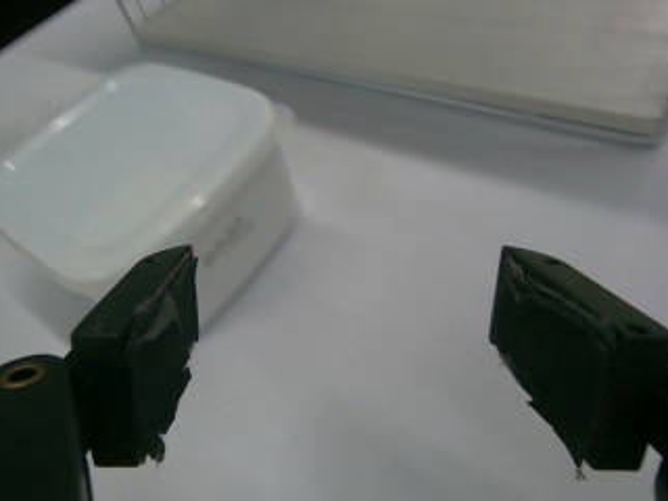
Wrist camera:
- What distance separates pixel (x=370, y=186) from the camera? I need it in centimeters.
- Looks like 24.1cm.
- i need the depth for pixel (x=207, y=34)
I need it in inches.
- Somewhere near 13.8in.
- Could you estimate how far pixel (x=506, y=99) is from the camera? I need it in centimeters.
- It's about 24.3cm away.
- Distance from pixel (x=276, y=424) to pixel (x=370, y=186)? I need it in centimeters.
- approx 12.7cm
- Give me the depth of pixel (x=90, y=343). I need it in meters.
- It's roughly 0.063m from the lens.
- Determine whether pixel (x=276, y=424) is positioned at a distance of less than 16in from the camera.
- yes
